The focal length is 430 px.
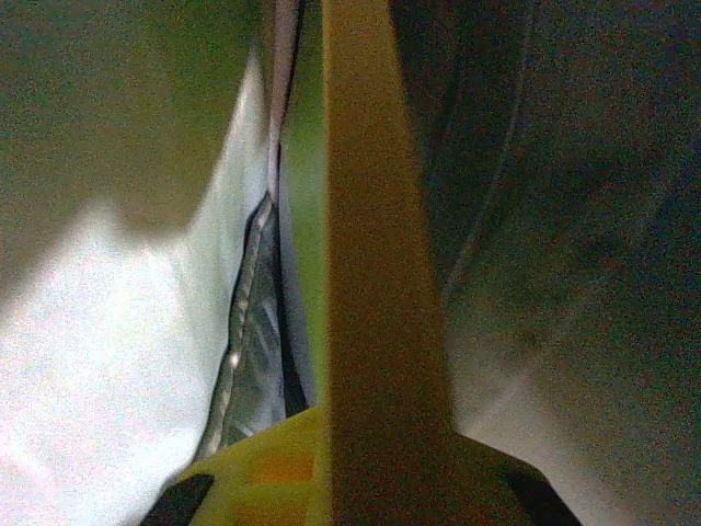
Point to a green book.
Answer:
[383, 274]

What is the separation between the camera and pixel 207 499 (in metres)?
0.057

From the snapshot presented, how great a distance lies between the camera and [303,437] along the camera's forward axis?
0.074 metres

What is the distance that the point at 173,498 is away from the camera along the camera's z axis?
0.190ft

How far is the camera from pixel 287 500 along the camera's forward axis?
0.193ft

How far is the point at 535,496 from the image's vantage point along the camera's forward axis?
2.24 inches

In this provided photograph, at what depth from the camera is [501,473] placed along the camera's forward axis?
0.204 feet

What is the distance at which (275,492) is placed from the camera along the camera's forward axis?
0.195 ft

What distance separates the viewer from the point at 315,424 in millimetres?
78
